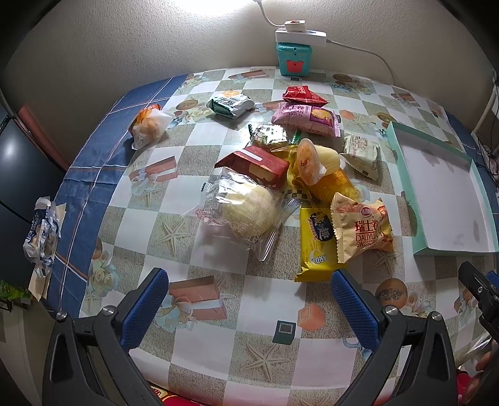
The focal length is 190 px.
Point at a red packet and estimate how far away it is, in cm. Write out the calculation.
Pixel: (259, 164)
Opposite edges: (228, 154), (285, 175)
Size in the image = sqrt((285 - 228)^2 + (175 - 154)^2) = 61 px
Actual size: about 7.1 cm
Depth = focal length * actual size / size in the image = 190 * 7.1 / 61 = 22.1 cm
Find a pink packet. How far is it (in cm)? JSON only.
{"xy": [306, 119], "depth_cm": 25.5}
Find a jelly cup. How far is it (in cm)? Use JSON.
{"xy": [315, 161], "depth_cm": 16.8}
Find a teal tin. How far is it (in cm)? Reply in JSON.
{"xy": [293, 61], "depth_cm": 33.5}
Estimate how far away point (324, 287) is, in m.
0.185
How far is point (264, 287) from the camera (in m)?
0.193
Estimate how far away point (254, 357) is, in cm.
15.9
